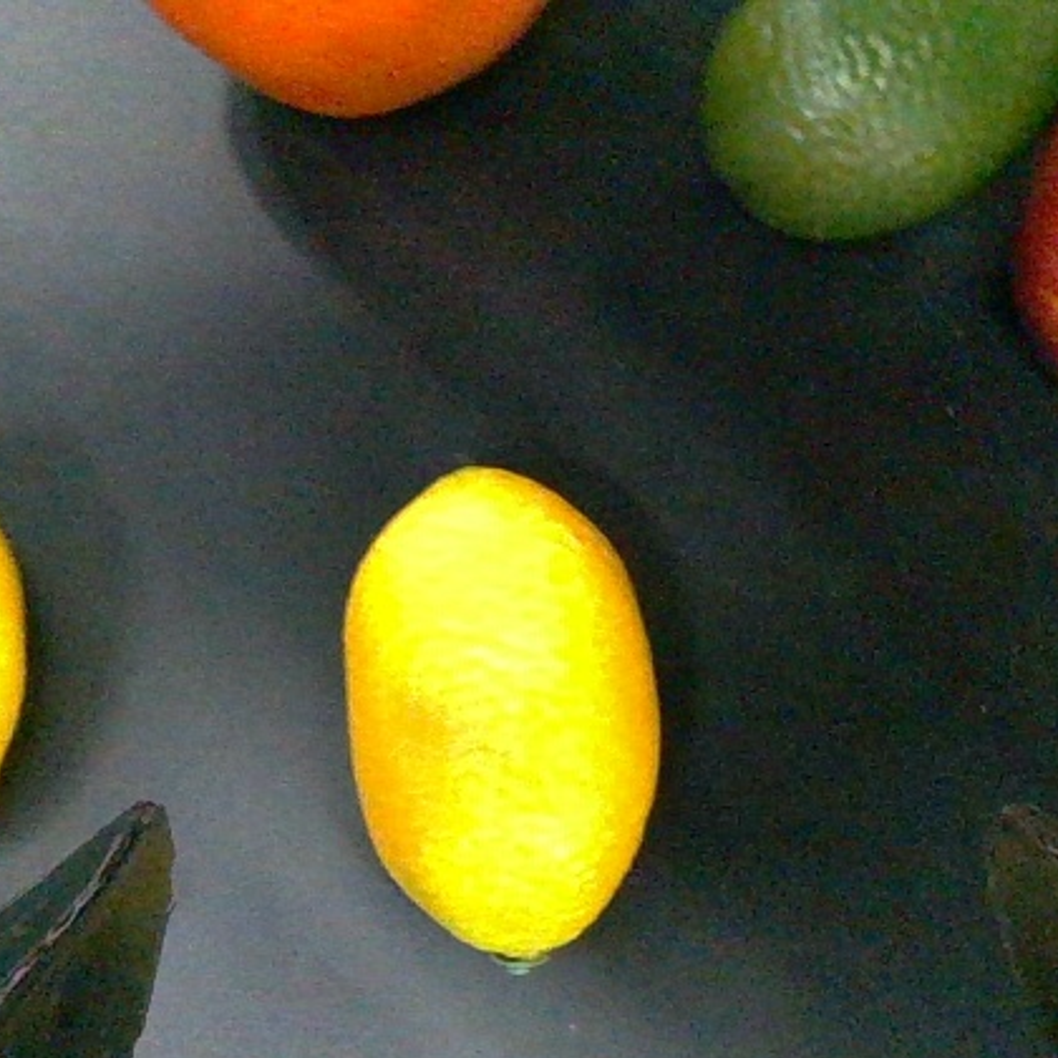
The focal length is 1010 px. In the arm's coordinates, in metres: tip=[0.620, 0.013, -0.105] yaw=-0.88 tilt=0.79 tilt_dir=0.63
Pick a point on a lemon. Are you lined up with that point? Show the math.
Lemon: at (505, 714)
Spot straight below the gripper: (514, 856)
Gap right in the picture ≈ -0.002 m
Gap up in the picture ≈ 0.021 m
Picture right, in the arm's axes = (cos(yaw), sin(yaw)) = (cos(-0.88), sin(-0.88)) = (0.637, -0.771)
Picture up, in the arm's axes = (-sin(yaw), cos(yaw)) = (0.771, 0.637)
Move = gap right × picture right + gap up × picture up = -0.002 × (0.637, -0.771) + 0.021 × (0.771, 0.637) = (0.015, 0.015) m
Target = tip + move = (0.620, 0.013) + (0.015, 0.015) = (0.635, 0.028) m
Distance to move = √(0.015² + 0.015²) = 0.021 m
Lined up (within 0.02 m)? 0.021 ≥ 0.02, so no
